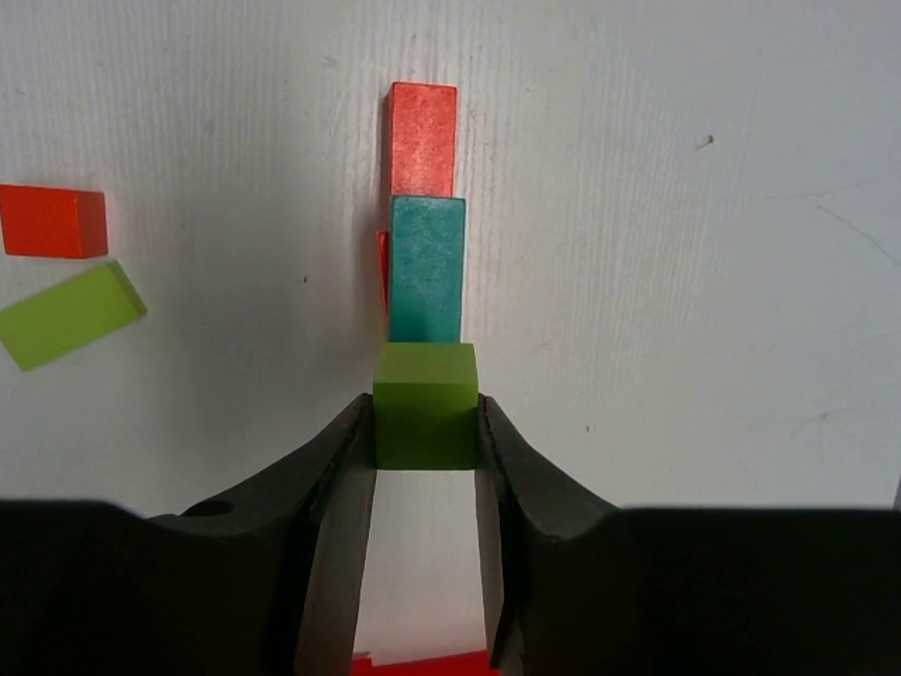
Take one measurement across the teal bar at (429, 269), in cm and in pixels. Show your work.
Real size ≈ 2.5 cm
Endpoints: (390, 268), (462, 270)
Apparent size = sqrt((462 - 390)^2 + (270 - 268)^2) = 72 px
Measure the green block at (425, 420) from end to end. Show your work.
Real size ≈ 3.4 cm
Endpoints: (425, 344), (425, 469)
Apparent size = 469 - 344 = 125 px
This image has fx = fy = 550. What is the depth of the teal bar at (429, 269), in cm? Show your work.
Depth = focal length * real size / apparent size = 550 * 2.5 / 72 = 19.1 cm
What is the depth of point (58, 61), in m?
0.20
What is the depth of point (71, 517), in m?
0.03
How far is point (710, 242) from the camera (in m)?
0.27
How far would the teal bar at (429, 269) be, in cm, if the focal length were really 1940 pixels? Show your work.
Depth = focal length * real size / apparent size = 1940 * 2.5 / 72 = 67.4 cm
